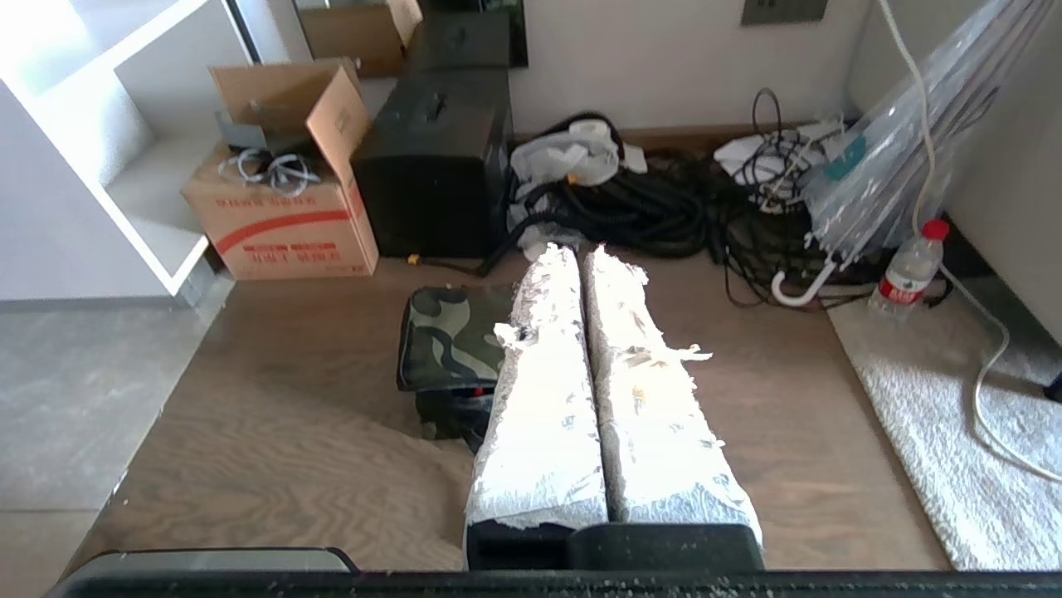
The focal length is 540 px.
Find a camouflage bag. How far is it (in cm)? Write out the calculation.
Position in the image: (451, 354)
Edges: (438, 439), (461, 288)
Size in the image = √((461 − 438)² + (439 − 288)²) = 153 px
Real size ≈ 23.4 cm
Distance = focal length × real size ÷ size in the image = 540 × 23.4 ÷ 153 = 82.6 cm
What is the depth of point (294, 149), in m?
1.017
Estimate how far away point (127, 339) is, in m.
1.061
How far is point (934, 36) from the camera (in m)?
0.943
